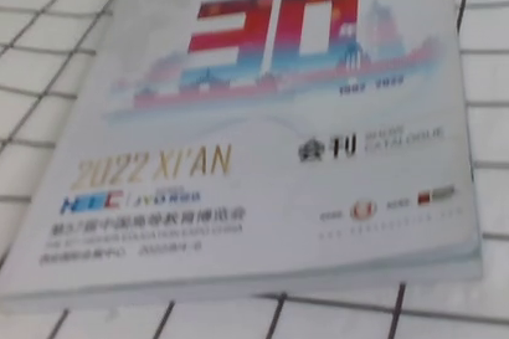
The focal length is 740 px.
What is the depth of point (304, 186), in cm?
34.6
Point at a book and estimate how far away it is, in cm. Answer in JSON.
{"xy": [266, 137], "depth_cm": 37.7}
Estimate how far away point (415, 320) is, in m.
0.298
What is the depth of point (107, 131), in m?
0.414
